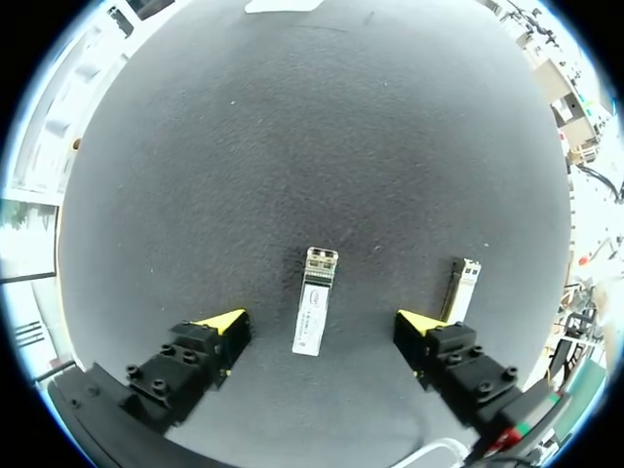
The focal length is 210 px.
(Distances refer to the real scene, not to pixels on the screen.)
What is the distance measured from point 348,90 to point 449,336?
14.1 centimetres

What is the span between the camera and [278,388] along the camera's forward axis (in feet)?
0.317

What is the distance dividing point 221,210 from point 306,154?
54 millimetres

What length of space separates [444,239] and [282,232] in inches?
3.50

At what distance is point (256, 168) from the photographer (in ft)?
0.329

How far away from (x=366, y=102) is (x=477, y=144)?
0.086 meters

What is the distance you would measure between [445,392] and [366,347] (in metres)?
0.055

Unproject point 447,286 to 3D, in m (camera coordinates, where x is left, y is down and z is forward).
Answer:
(-0.073, 0.028, 0.101)

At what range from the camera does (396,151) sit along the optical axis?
0.102m

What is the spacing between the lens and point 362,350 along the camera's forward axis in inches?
3.90

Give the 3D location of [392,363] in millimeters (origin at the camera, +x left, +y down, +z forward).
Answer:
(-42, 73, 99)

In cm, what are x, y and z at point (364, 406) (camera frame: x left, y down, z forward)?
(-2.8, 10.8, 9.7)

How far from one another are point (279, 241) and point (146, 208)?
0.319ft

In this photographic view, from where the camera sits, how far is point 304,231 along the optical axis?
0.100m

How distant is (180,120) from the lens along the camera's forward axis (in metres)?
0.100

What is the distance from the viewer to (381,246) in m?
0.101

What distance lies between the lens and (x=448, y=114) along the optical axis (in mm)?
104

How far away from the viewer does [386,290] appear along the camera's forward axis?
10.0 centimetres
